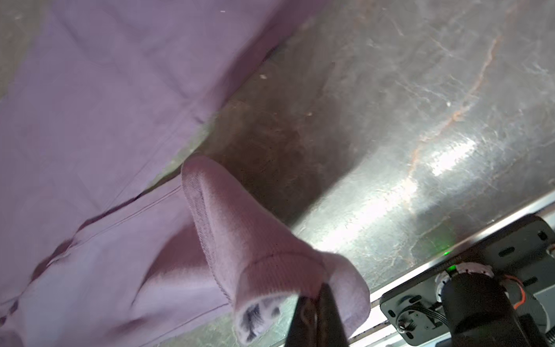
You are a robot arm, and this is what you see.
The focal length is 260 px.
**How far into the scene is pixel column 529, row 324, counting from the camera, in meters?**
Roughly 0.194 m from the viewpoint.

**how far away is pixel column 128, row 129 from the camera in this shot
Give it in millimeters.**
Pixel column 128, row 129 sits about 377 mm away.

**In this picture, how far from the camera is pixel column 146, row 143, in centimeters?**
Close to 37.4 cm.

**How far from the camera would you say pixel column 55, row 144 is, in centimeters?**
Approximately 43.1 cm.

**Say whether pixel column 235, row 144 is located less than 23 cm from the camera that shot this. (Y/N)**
N

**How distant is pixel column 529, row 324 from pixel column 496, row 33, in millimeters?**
Close to 230 mm.

